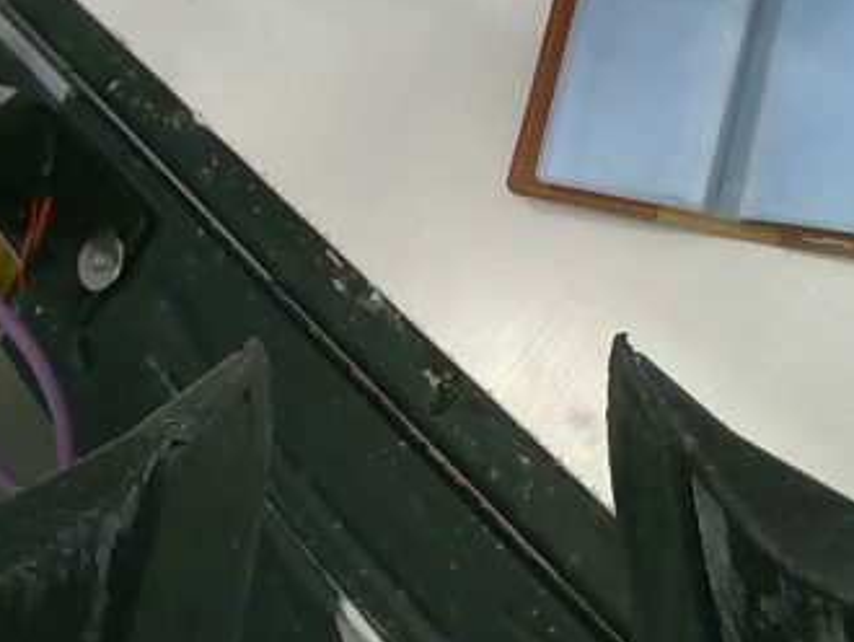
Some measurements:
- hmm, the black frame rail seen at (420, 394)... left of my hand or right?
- Left
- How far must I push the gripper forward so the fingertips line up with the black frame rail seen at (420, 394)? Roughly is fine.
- Approximately 13 cm
